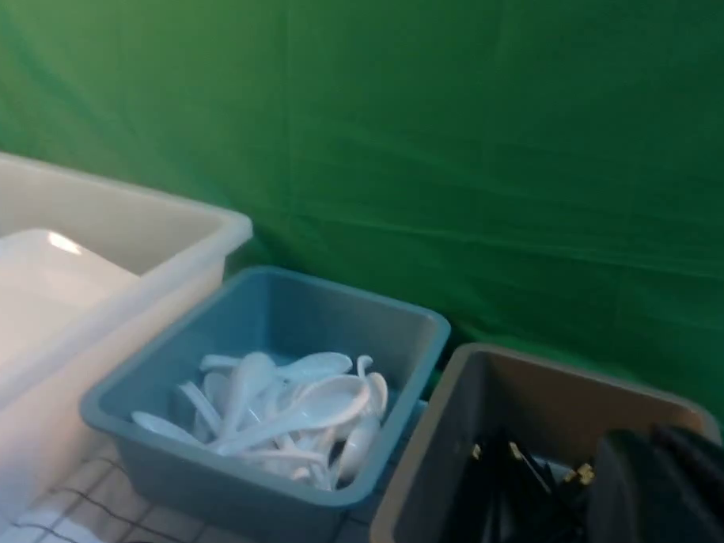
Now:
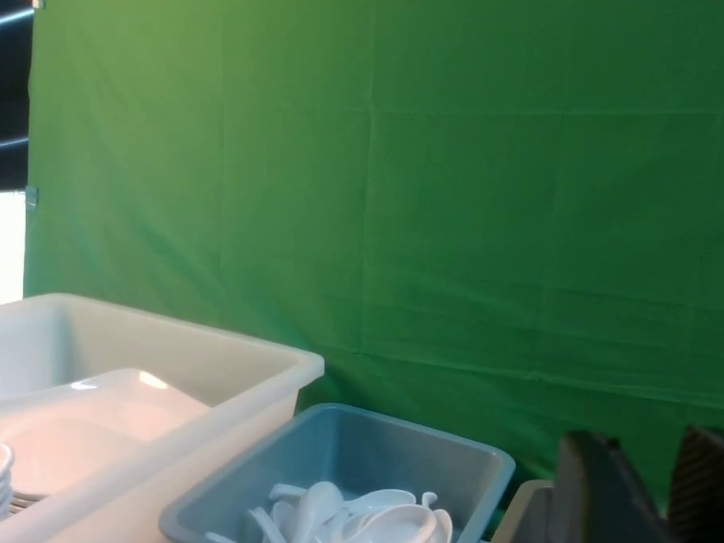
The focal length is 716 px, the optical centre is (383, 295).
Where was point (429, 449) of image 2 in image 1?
[364, 312]
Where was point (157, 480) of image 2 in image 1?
[73, 366]
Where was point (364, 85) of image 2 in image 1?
out of view
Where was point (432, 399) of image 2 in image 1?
[367, 261]
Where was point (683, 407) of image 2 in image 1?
[620, 269]
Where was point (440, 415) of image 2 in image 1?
[375, 277]
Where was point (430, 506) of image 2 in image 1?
[366, 370]
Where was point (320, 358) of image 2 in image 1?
[247, 220]
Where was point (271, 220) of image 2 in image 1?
[183, 62]
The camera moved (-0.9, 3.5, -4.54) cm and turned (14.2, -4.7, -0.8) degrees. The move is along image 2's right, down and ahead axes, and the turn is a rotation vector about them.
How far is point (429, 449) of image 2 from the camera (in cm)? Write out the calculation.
Match in image 1: (364, 312)
Lens distortion: small
With the camera's turn undone = (364, 312) rotated by (-14.2, 4.7, 0.8) degrees = (422, 495)
Parallax in y = 495 − 449 = 46 px
Pixels from centre = 495 − 295 = 200 px
Depth = (focal length × move down − pixels from centre × move ahead) / parallax = (716 × 3.5 − 200 × (-4.54)) / 46 = (2506 − (-908)) / 46 = 3414 / 46 = 74.2 cm
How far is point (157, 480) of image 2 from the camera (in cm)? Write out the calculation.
Match in image 1: (73, 366)
Lens distortion: small
With the camera's turn undone = (73, 366) rotated by (-14.2, 4.7, 0.8) degrees = (123, 544)
Parallax in y = 544 − 480 = 64 px
Pixels from centre = 544 − 295 = 249 px
Depth = (focal length × move down − pixels from centre × move ahead) / parallax = (716 × 3.5 − 249 × (-4.54)) / 64 = (2506 − (-1130.46)) / 64 = 3636.46 / 64 = 56.8 cm
